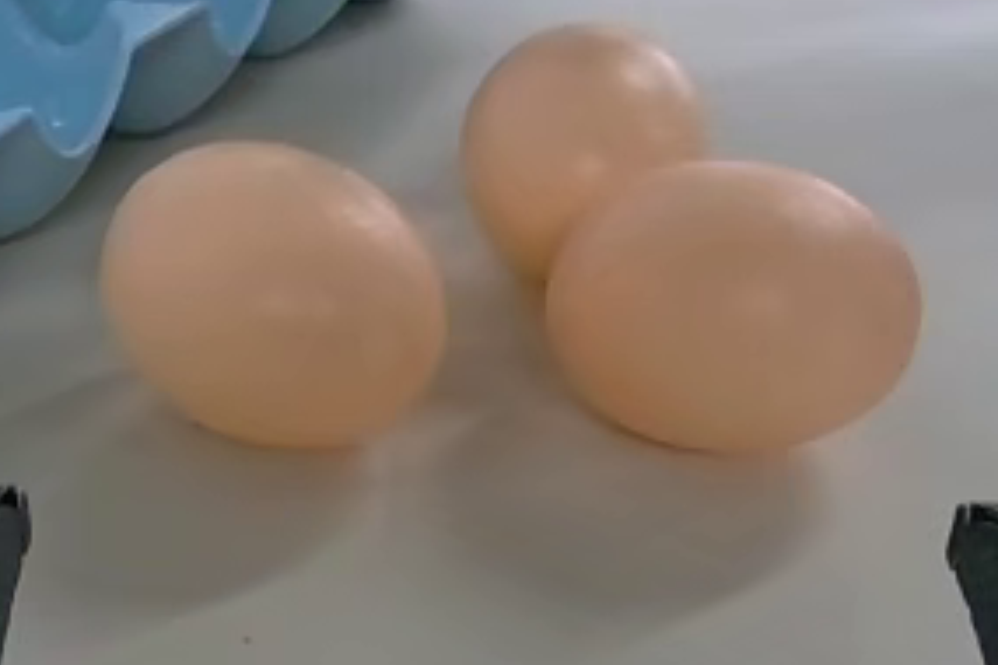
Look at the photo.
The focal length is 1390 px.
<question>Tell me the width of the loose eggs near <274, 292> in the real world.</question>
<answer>4.7 centimeters</answer>
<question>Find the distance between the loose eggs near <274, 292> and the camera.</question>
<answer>17.8 centimeters</answer>
